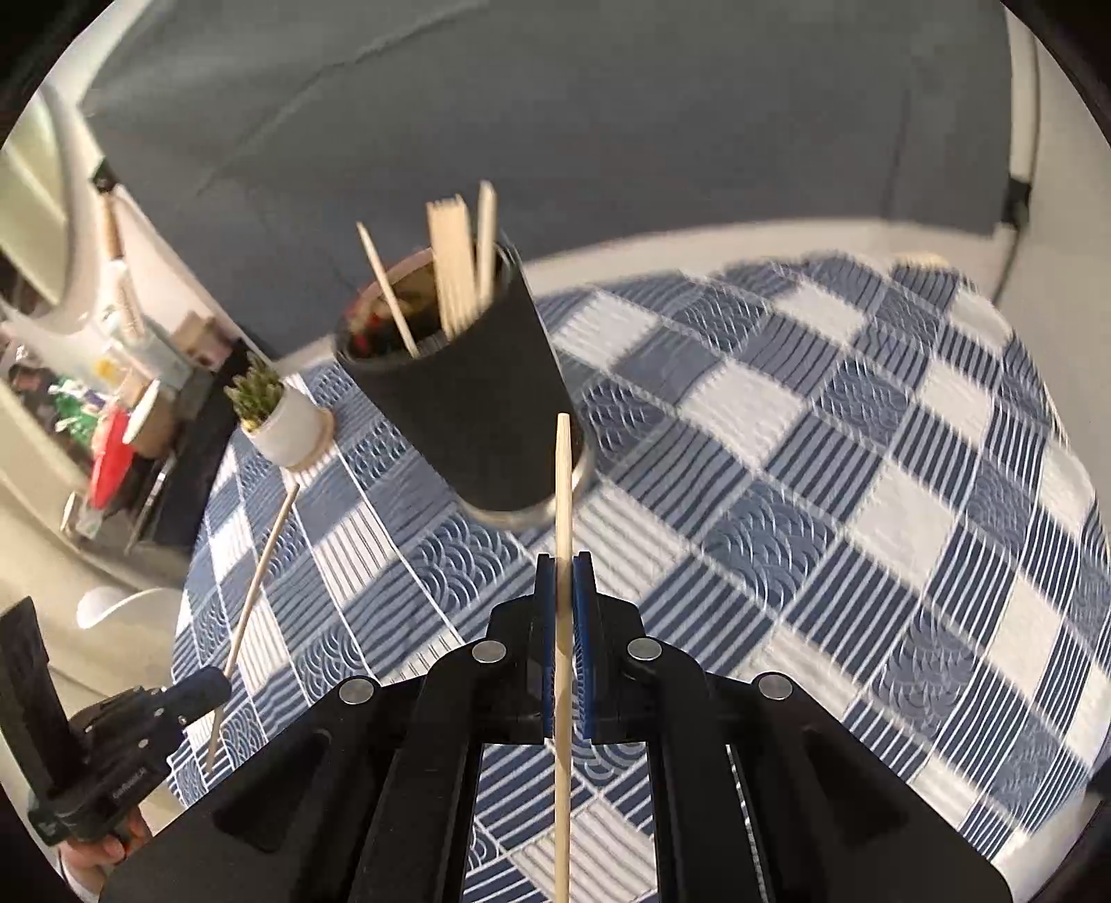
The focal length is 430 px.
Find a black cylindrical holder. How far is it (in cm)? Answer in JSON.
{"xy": [480, 399], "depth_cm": 20.1}
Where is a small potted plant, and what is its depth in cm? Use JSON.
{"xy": [287, 428], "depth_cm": 36.3}
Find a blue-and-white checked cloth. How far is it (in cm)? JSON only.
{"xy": [842, 490], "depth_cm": 24.0}
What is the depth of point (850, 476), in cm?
24.3
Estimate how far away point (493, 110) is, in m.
0.301
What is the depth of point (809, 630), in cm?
20.5
